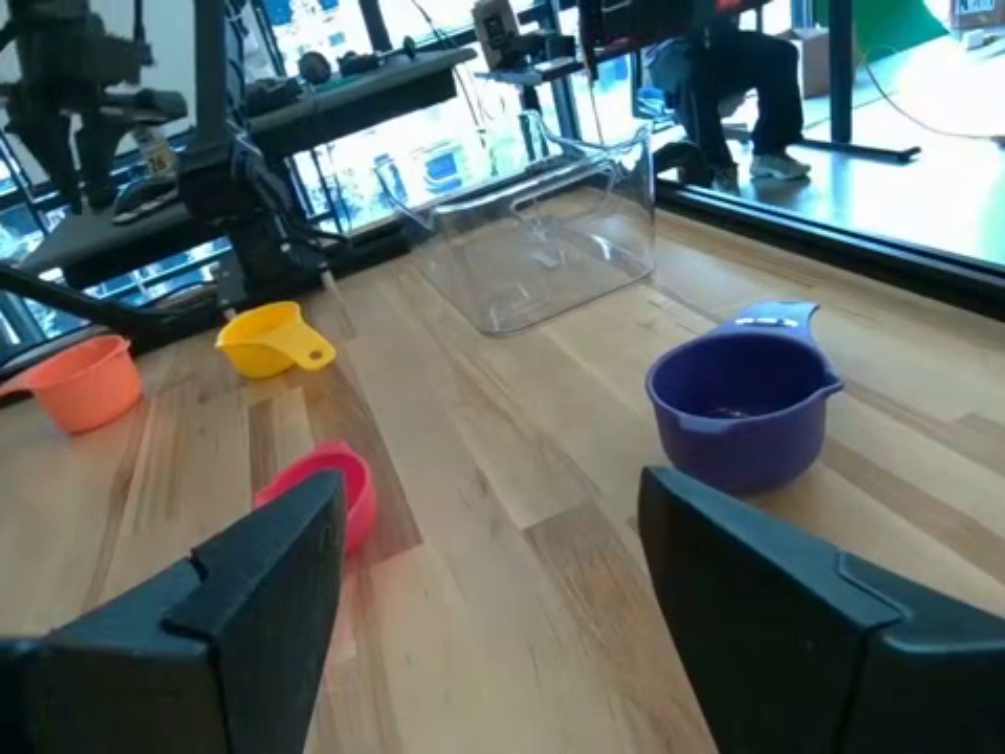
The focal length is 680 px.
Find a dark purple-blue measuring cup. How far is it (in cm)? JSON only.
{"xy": [742, 386], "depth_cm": 33.4}
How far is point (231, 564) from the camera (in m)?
0.070
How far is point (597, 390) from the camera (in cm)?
40.8
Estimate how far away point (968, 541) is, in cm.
24.9
